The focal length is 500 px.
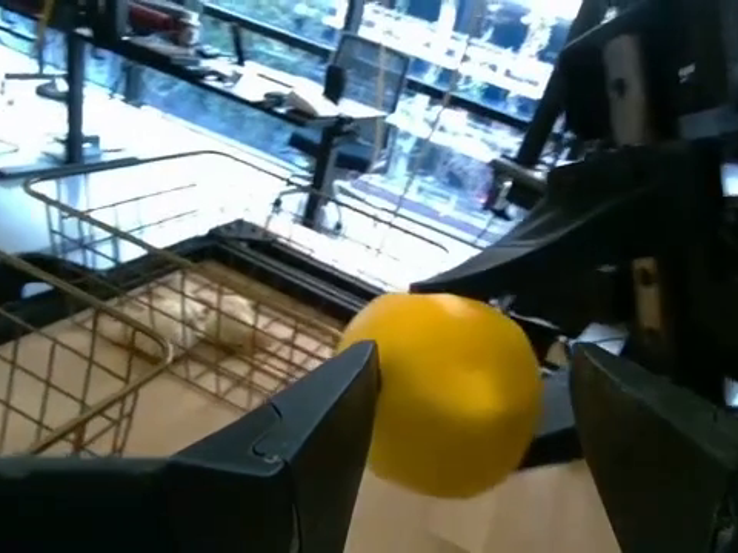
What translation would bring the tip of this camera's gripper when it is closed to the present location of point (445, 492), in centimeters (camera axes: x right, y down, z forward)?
(-0.3, 2.8, 0.3)

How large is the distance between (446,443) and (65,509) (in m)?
0.082

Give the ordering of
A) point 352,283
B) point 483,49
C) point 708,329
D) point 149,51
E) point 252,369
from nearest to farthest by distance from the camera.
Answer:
point 708,329
point 252,369
point 352,283
point 149,51
point 483,49

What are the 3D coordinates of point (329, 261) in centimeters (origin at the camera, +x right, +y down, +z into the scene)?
(-4.6, -1.8, 61.3)

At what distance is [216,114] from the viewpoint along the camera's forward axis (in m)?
3.282

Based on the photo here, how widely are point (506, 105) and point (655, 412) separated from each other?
3.097 m

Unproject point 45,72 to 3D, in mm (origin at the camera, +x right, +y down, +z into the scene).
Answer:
(-1869, -1184, 3074)

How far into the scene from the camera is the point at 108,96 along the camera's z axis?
135.72 inches

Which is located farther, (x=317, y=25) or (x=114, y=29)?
(x=317, y=25)

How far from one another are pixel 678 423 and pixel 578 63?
0.444 feet

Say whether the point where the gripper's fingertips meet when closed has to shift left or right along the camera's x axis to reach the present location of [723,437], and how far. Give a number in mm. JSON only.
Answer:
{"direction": "right", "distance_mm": 26}

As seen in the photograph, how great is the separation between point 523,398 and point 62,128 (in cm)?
326.3

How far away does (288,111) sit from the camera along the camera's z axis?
1.819 meters

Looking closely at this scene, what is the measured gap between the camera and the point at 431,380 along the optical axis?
0.108 metres

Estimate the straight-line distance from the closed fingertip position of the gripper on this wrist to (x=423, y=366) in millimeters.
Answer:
9

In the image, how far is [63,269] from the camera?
441 millimetres

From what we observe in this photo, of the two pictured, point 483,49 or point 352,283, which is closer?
point 352,283

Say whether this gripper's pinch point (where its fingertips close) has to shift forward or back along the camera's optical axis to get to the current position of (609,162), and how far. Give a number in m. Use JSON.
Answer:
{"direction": "forward", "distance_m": 0.036}

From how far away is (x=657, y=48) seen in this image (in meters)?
0.138

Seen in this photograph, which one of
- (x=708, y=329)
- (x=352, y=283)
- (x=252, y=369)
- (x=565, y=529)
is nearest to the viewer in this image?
(x=708, y=329)

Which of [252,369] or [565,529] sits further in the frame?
[252,369]

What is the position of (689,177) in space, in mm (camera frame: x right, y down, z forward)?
(87, -27, 128)

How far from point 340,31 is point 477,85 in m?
0.909

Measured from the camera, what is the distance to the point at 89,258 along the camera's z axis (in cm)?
47.2

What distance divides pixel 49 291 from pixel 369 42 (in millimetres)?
2994

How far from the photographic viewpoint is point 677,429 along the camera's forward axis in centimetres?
6.3

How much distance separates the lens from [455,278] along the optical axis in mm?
134
